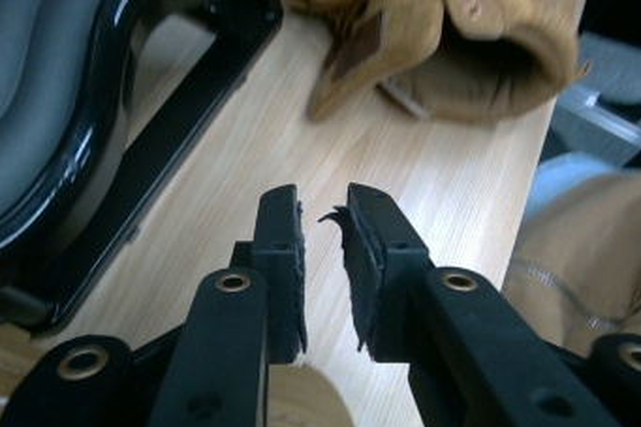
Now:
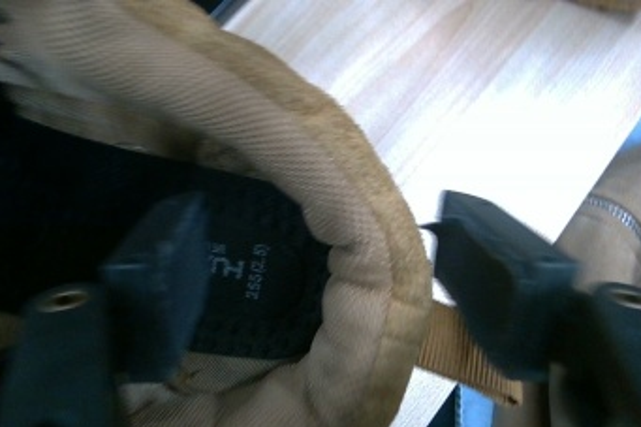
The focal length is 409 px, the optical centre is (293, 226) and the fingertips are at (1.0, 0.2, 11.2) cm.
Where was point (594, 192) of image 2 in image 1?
[515, 258]
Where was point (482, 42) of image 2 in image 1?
[384, 167]
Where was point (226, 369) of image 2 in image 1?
out of view
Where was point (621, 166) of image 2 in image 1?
[531, 231]
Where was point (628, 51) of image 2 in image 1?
[500, 152]
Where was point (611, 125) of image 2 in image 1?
[506, 213]
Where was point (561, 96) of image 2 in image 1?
[459, 200]
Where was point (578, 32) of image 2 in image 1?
[457, 144]
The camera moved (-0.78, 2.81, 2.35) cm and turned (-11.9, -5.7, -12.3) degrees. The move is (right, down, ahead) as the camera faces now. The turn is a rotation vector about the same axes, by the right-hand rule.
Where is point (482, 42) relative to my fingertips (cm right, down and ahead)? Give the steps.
In image 1: (384, 167)
Lens distortion: small
Without the rotation = (384, 167) rotated by (11.9, 5.7, 12.3) degrees = (454, 101)
Disparity in y = 101 - 42 = 59 px
Pixels from centre = 101 - 226 = -125 px
Depth = (focal length × move down - pixels from centre × move ahead) / disparity = (409 × 2.81 - (-125) × 2.35) / 59 = (1149.29 - (-293.75)) / 59 = 1443.04 / 59 = 24.5 cm
Right of the camera ≈ 11.4 cm
Down from the camera ≈ -11.1 cm
From the fingertips = (right, down, depth) - fingertips = (11.4, -11.1, 24.5) - (1.0, 0.2, 11.2) = (10.4, -11.3, 13.3) cm
Would closing now pinch that exact spot? no
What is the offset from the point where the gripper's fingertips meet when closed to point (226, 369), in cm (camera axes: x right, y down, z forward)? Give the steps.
In image 1: out of view, so can't triangulate
Estimated depth ≈ 15.8 cm
Right of the camera = (x - centre x) × depth / focal length = (226 - 293) × 15.8 / 409 = -2.6 cm
Down from the camera = (y - centre y) × depth / focal length = (369 - 226) × 15.8 / 409 = 5.5 cm
From the fingertips = (right, down, depth) - fingertips = (-2.6, 5.5, 15.8) - (1.0, 0.2, 11.2) = (-3.6, 5.3, 4.6) cm
Would closing now pinch that exact spot? no
